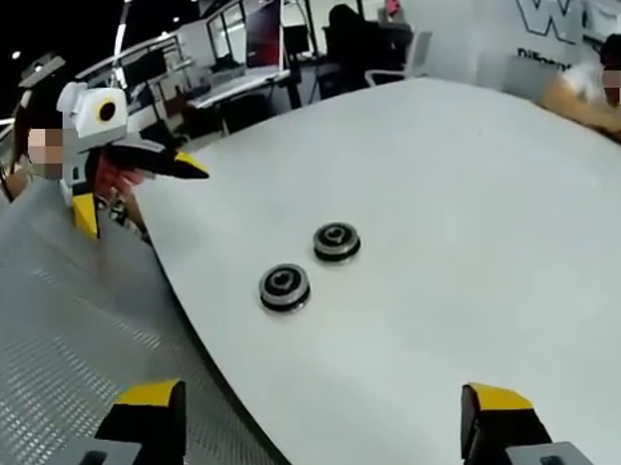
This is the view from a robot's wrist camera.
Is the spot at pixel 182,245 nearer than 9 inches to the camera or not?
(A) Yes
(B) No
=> (B)
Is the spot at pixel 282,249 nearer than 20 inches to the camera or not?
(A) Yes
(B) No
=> (A)
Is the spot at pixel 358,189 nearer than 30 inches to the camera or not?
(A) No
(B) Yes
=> (B)
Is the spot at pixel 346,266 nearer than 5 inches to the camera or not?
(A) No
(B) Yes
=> (A)
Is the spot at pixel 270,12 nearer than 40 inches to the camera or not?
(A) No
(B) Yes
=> (B)
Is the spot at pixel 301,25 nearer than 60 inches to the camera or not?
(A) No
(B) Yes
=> (A)
